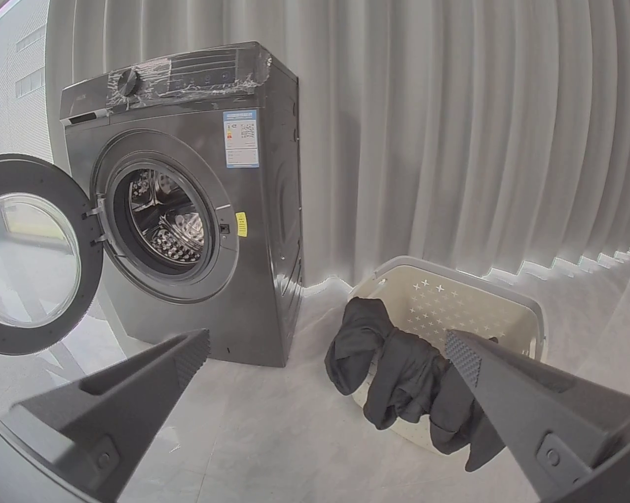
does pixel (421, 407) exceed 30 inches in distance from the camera No.
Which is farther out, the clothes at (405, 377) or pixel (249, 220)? Pixel (249, 220).
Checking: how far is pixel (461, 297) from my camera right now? 22.7 inches.
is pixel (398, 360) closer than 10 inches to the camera No.
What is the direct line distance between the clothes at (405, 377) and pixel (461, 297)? 11.1 inches.
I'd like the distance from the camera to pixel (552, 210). 36.3 inches.
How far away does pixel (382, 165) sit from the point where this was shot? 36.2 inches.
